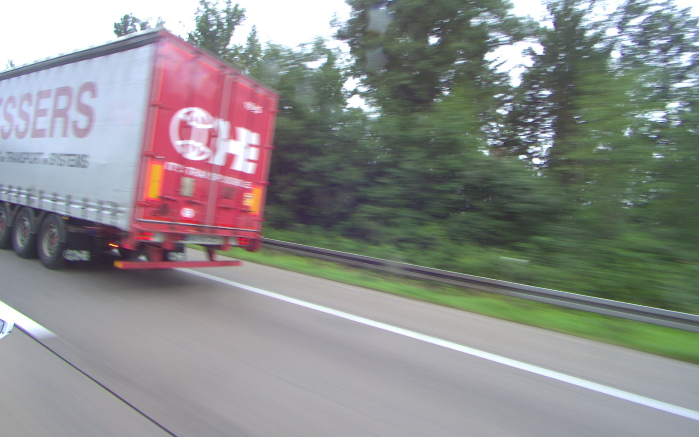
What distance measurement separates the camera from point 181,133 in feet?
16.3

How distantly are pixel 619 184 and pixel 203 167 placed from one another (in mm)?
12809

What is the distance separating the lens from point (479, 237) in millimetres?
13814

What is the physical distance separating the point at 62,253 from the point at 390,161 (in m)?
15.7

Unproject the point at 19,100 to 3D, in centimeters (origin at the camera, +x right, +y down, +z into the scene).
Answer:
(-717, -266, 778)

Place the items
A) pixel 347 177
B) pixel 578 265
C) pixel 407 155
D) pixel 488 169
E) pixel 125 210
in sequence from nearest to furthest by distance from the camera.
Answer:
pixel 125 210, pixel 578 265, pixel 488 169, pixel 347 177, pixel 407 155

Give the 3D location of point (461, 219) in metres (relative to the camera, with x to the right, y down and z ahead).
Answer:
(4.32, -0.35, 14.03)

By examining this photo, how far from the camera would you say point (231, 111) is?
5694mm

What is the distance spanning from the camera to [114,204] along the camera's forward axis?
5.46 m

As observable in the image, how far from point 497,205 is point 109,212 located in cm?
1307

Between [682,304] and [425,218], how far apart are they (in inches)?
333

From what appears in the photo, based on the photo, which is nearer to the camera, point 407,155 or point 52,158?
point 52,158

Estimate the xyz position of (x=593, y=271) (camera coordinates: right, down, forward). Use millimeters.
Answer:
(7256, 1261, 10771)

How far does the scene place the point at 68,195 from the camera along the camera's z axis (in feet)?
20.7

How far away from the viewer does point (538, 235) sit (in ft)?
49.0

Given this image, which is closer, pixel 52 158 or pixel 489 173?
pixel 52 158

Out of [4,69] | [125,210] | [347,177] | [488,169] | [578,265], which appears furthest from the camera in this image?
[347,177]

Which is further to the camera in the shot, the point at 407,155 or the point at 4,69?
the point at 407,155

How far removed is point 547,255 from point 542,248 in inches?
25.5

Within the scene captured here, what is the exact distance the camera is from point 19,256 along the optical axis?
291 inches

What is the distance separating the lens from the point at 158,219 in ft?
16.3

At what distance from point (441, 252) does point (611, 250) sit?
17.4 ft

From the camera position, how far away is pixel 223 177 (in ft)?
18.8
